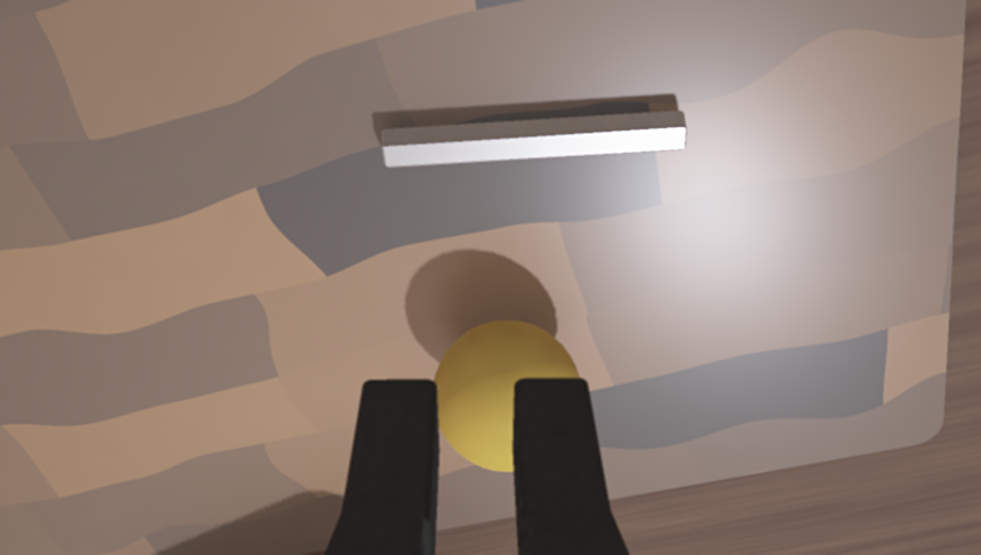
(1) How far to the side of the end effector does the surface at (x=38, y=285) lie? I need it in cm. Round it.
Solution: left 12 centimetres
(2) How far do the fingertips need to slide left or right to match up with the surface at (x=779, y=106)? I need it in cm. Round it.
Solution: right 7 centimetres
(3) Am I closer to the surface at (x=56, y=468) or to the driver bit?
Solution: the driver bit
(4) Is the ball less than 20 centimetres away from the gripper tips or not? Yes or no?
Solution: yes
